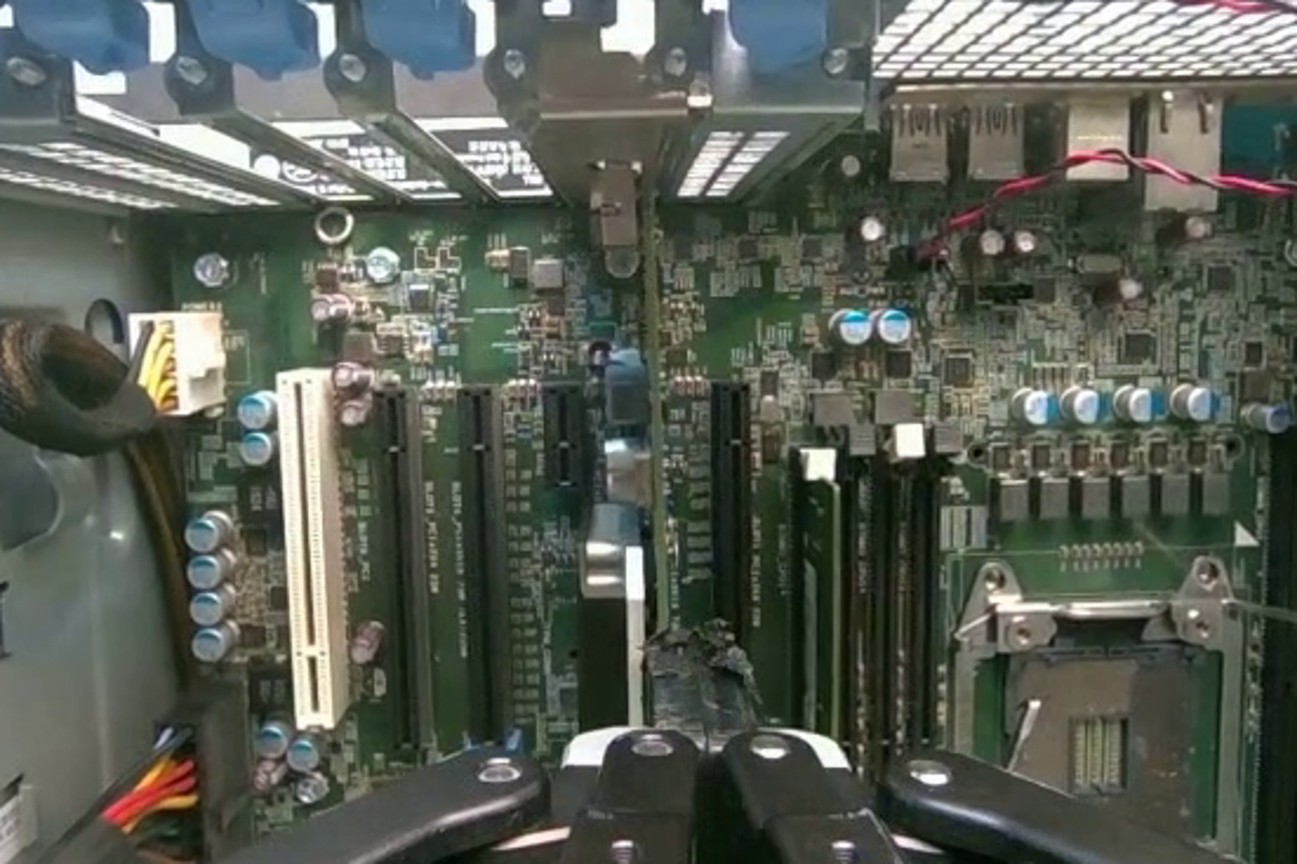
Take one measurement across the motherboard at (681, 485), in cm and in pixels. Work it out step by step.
Real span ~ 27.3 cm
Edges: (190, 472), (1267, 501)
Span in the image = sqrt((1267 - 190)**2 + (501 - 472)**2) = 1077 px
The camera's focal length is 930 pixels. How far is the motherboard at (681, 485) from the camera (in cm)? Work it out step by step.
Depth = focal length * real span / span in the image = 930 * 27.3 / 1077 = 23.6 cm
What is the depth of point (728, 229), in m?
0.228
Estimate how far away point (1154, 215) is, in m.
0.229
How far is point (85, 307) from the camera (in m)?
0.203
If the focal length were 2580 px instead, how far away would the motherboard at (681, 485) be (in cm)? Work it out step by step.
Depth = focal length * real span / span in the image = 2580 * 27.3 / 1077 = 65.4 cm
